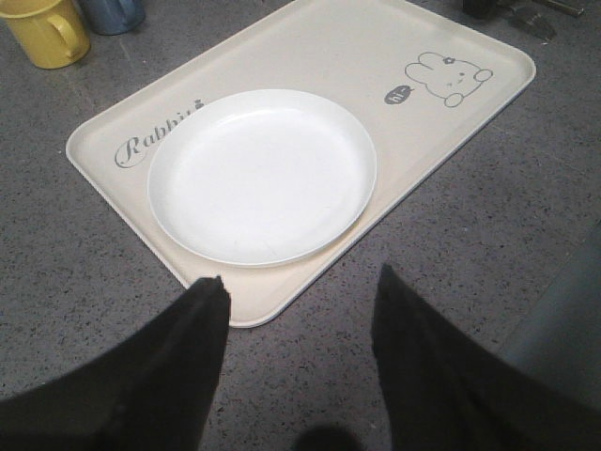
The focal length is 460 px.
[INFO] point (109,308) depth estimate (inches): 12.9
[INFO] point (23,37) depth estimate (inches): 18.5
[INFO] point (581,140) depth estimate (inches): 15.4
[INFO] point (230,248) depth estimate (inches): 13.5
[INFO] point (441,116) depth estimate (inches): 16.4
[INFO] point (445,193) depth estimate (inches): 14.5
